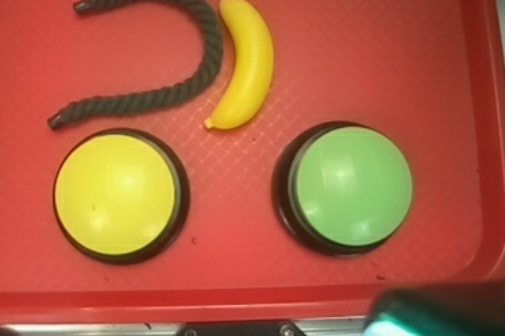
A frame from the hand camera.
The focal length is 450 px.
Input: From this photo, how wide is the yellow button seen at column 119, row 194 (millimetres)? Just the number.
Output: 71
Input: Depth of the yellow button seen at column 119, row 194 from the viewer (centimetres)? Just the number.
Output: 25.7
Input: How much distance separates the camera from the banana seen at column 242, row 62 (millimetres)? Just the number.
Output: 274
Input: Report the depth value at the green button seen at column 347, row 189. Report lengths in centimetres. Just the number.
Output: 25.4
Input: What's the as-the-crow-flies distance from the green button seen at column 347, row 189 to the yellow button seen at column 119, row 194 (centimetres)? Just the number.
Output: 13.1
